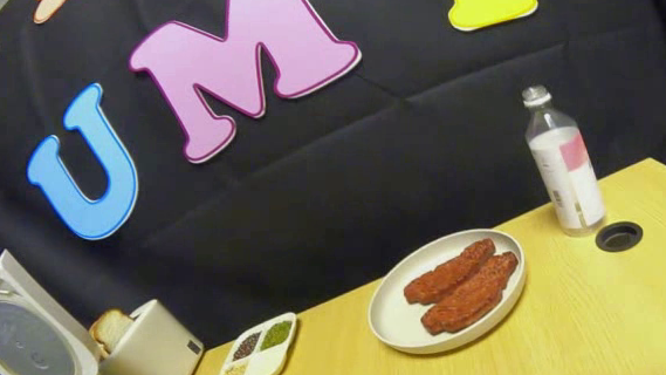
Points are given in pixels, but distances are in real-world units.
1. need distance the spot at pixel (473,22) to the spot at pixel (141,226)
74.1 cm
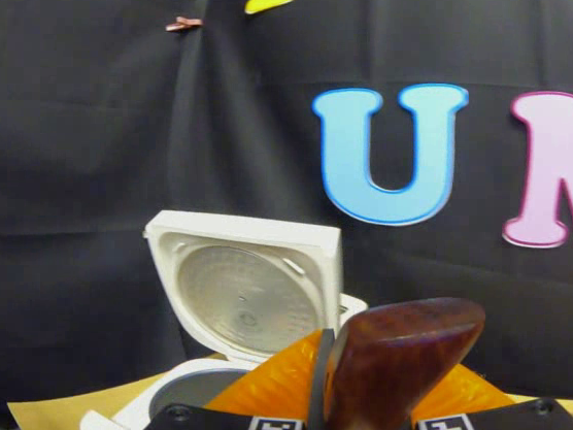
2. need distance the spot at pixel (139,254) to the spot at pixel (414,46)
96.8 cm
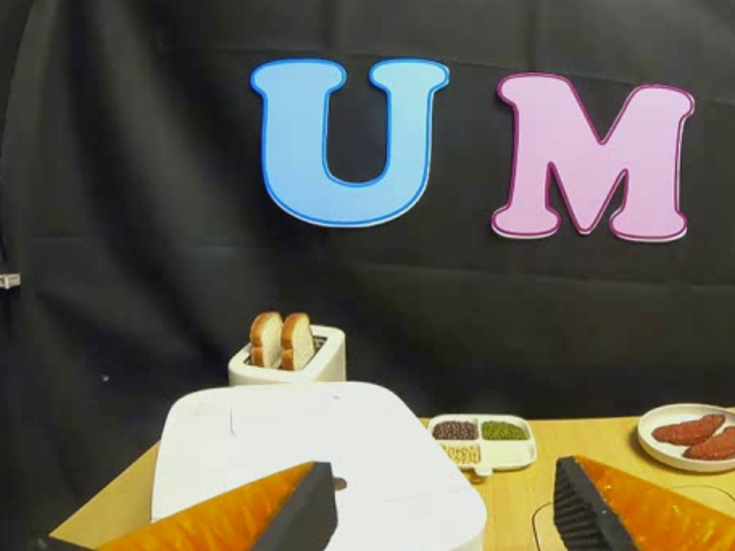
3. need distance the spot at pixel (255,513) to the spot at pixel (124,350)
85.6 cm
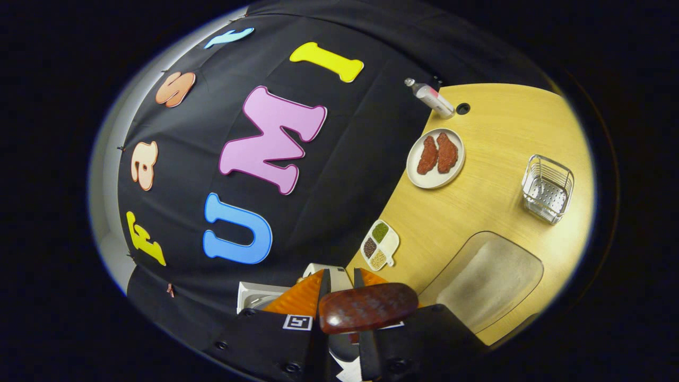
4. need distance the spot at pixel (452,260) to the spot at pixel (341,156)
50.6 cm
